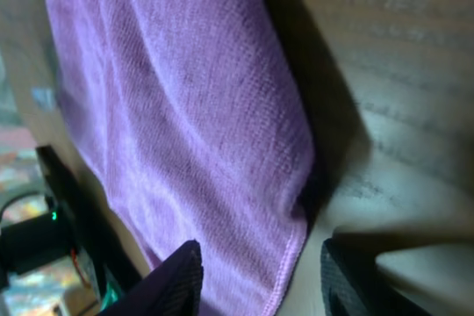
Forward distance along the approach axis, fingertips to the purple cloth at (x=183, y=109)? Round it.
4 cm

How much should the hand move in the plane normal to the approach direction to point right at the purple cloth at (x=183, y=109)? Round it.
left: 3 cm; up: 4 cm

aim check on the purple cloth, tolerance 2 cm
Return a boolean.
false

